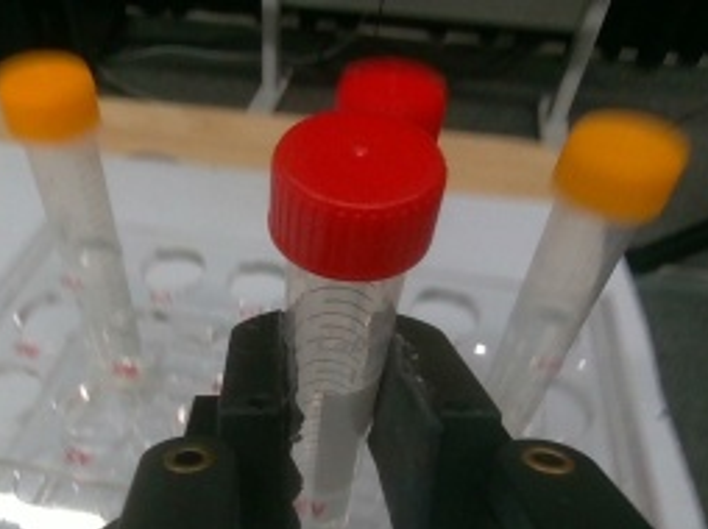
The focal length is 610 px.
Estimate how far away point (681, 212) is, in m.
1.33
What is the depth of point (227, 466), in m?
0.07
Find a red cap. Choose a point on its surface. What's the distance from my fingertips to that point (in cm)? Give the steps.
Where the fingertips would meet: pixel (319, 379), depth: about 11.2 cm
Red cap: pixel (358, 160), depth: about 6.5 cm
Forward = object depth - fingertip depth = 6.5 - 11.2 = -4.7 cm
Right of the fingertips: about 0.0 cm
Down from the fingertips: about -2.7 cm
Distance = sqrt(forward^2 + right^2 + down^2) = sqrt((-4.7)^2 + 0.0^2 + (-2.7)^2) = 5.4 cm
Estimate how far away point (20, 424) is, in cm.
13.2
